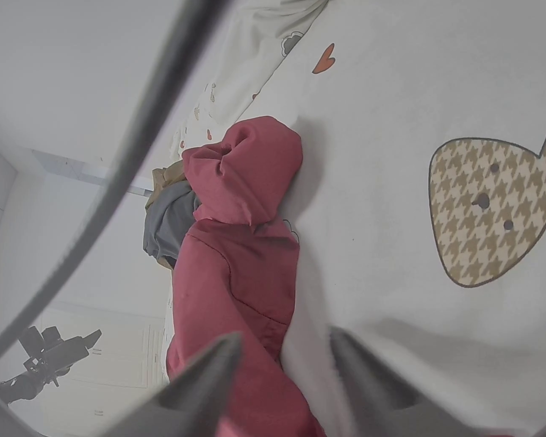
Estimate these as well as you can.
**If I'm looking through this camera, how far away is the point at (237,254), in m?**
0.156 m

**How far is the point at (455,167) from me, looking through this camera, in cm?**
7.2 cm

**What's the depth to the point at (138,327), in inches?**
82.3 in

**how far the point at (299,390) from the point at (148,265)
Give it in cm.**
292.4 cm

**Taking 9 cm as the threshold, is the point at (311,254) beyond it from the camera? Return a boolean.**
True

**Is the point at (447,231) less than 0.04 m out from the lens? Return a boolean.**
False

